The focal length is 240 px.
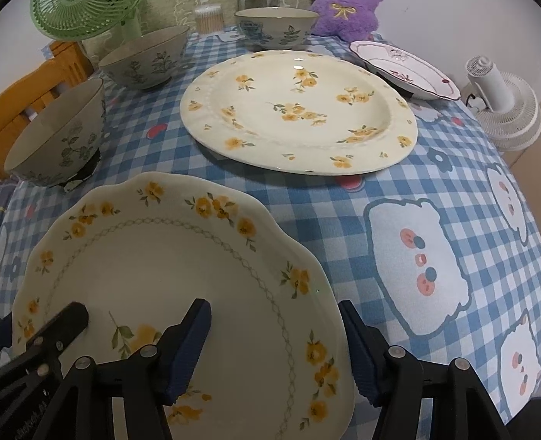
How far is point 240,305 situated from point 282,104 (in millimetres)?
185

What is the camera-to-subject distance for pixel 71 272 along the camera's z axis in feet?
0.38

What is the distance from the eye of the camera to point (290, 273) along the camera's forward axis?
4.17 inches

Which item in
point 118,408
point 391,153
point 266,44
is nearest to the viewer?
point 118,408

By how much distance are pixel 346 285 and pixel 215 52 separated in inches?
15.55

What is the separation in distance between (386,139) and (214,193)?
12.5cm

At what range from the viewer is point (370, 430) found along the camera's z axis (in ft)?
0.28

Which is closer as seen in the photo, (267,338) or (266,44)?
(267,338)

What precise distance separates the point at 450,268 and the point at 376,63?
1.053ft

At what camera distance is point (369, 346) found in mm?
72

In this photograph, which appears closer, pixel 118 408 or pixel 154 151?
pixel 118 408

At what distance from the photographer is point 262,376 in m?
0.10

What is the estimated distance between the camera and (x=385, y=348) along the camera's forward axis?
70mm

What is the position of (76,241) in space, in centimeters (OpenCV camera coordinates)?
(-12.9, 1.0, 12.0)

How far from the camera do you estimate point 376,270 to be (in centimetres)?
13.7

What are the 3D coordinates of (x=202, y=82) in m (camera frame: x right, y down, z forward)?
(-0.064, -0.132, 0.193)

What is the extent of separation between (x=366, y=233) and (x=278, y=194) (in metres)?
0.07

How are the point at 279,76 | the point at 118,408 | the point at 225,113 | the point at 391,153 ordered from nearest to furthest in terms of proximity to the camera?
the point at 118,408, the point at 391,153, the point at 225,113, the point at 279,76

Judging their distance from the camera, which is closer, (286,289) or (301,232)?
(286,289)

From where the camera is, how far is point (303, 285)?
0.10 meters

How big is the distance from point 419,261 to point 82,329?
0.752ft

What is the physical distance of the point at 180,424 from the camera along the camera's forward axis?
8.5 centimetres

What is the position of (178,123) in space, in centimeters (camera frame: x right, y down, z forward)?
(-9.1, -9.7, 21.1)
